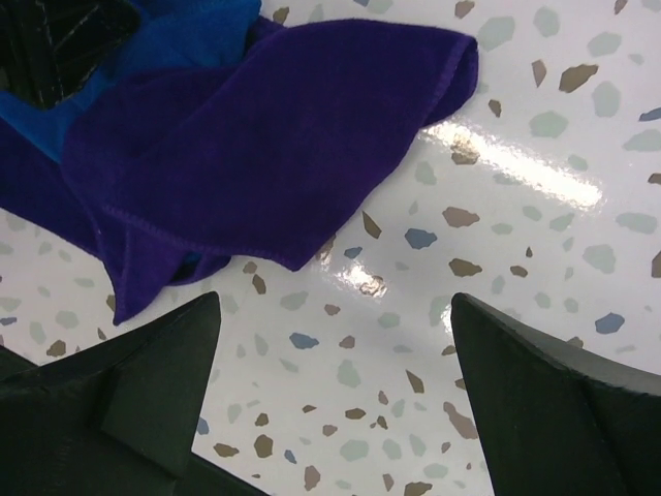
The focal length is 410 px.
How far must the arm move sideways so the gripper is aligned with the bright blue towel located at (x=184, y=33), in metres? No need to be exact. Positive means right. -0.08
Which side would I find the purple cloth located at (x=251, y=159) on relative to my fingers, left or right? left
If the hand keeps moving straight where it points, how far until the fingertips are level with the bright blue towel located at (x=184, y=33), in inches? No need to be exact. 6
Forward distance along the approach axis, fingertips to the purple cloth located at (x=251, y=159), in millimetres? 106
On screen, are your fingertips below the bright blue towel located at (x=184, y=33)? yes
